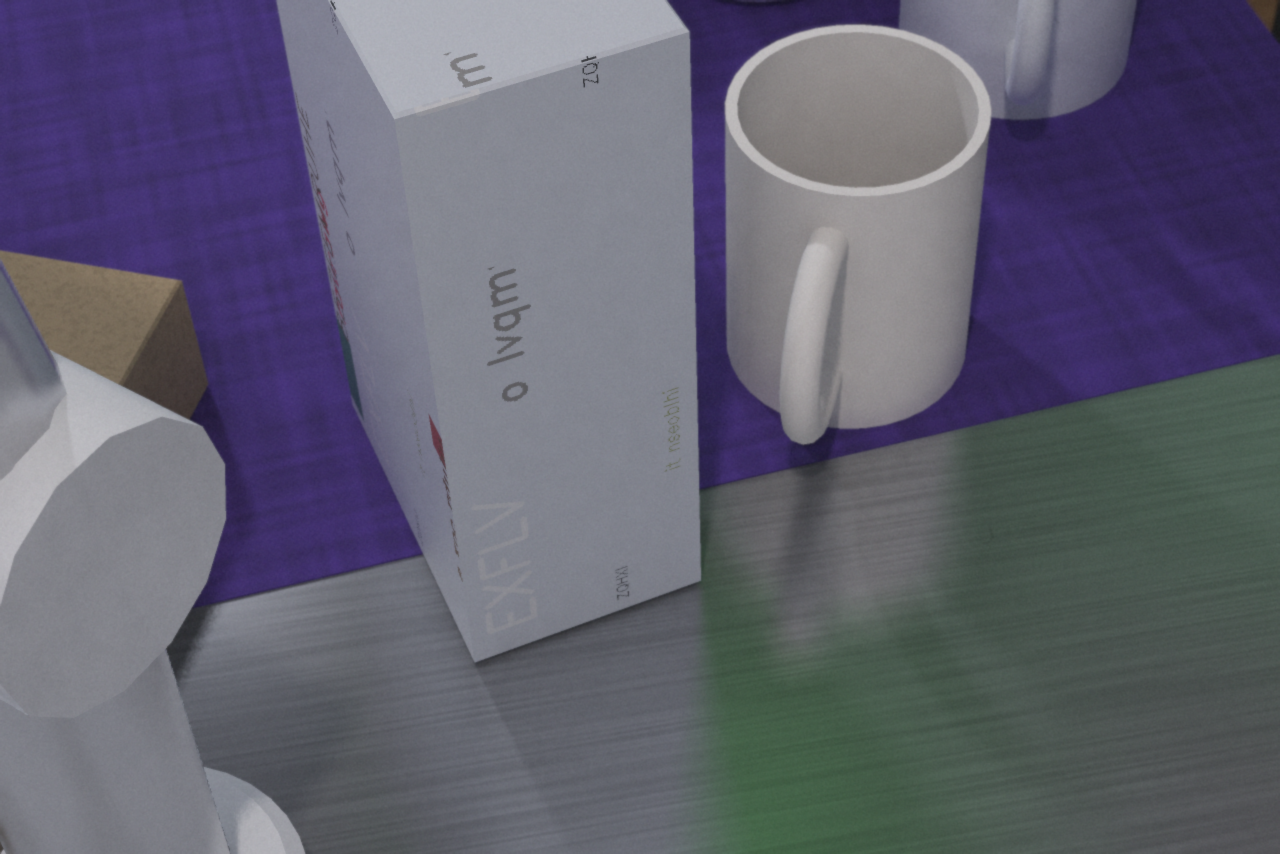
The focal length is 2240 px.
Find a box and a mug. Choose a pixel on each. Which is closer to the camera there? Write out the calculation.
Box: at (515, 289), depth ≈ 46.9 cm
Mug: at (849, 236), depth ≈ 55.0 cm
Depths: 46.9 < 55.0
Answer: box
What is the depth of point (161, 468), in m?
0.366
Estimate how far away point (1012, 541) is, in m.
0.574
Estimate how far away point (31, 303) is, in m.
0.585
